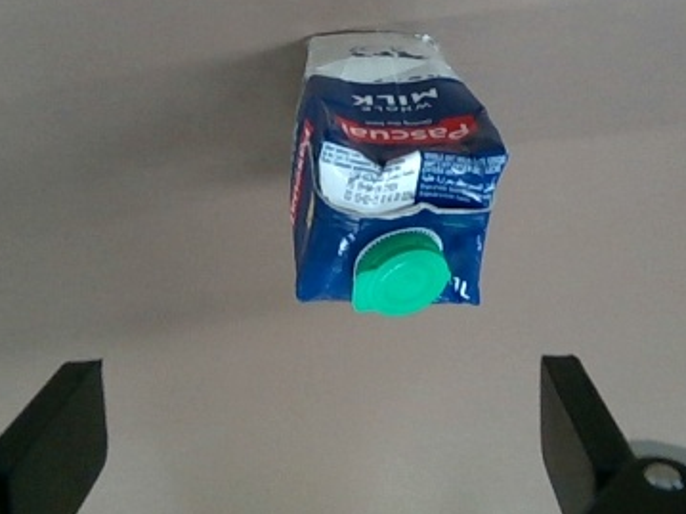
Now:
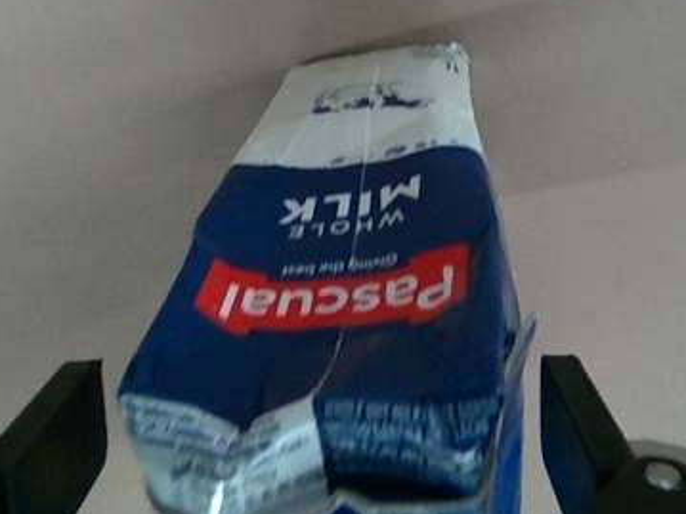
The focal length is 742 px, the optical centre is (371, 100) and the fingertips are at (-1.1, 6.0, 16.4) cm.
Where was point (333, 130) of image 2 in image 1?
[370, 65]
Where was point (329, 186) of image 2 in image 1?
[378, 91]
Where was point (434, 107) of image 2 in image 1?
[431, 61]
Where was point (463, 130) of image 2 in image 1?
[451, 74]
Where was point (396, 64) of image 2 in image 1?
[390, 41]
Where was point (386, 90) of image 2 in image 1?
[398, 49]
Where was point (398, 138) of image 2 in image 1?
[414, 72]
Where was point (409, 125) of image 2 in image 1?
[419, 67]
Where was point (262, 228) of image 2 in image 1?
[346, 104]
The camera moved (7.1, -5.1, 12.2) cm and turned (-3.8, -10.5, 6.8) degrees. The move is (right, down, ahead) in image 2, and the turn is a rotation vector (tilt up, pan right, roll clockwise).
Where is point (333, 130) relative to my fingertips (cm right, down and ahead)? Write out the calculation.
In image 1: (370, 65)
Lens distortion: small
Corrected for the turn = (370, 65) rotated by (3.8, 10.5, -6.8) degrees = (500, 7)
Parallax in x = 500 - 333 = 167 px
Pixels from centre = 500 - 371 = 129 px
Depth = (focal length · move right - pixels from centre · move ahead) / parallax = (742 · 7.1 - 129 · 12.2) / 167 = (5268.2 - 1573.8) / 167 = 3694.4 / 167 = 22.1 cm
Right of the camera = (x - centre x) · depth / focal length = (333 - 371) · 22.1 / 742 = -1.1 cm
Down from the camera = (y - centre y) · depth / focal length = (130 - 100) · 22.1 / 742 = 0.9 cm
Offset = (right, down, depth) - fingertips = (-1.1, 0.9, 22.1) - (-1.1, 6.0, 16.4) = (0.0, -5.1, 5.7) cm
Between the fingers? no
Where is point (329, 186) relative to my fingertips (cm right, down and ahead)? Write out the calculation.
In image 1: (378, 91)
Lens distortion: small
Corrected for the turn = (378, 91) rotated by (3.8, 10.5, -6.8) degrees = (512, 32)
Parallax in x = 512 - 329 = 183 px
Pixels from centre = 512 - 371 = 141 px
Depth = (focal length · move right - pixels from centre · move ahead) / parallax = (742 · 7.1 - 141 · 12.2) / 183 = (5268.2 - 1720.2) / 183 = 3548 / 183 = 19.4 cm
Right of the camera = (x - centre x) · depth / focal length = (329 - 371) · 19.4 / 742 = -1.1 cm
Down from the camera = (y - centre y) · depth / focal length = (186 - 100) · 19.4 / 742 = 2.2 cm
Offset = (right, down, depth) - fingertips = (-1.1, 2.2, 19.4) - (-1.1, 6.0, 16.4) = (0.0, -3.8, 3.0) cm
Between the fingers? no
